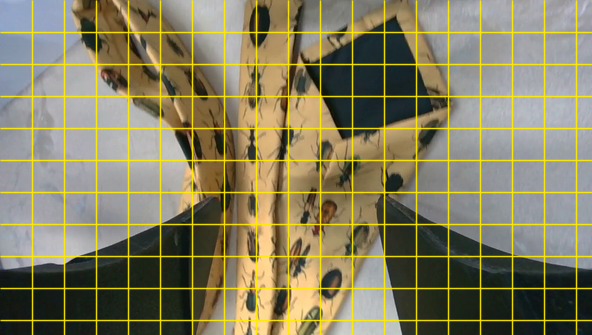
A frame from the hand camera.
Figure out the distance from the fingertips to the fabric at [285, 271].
It measures 2.8 in.
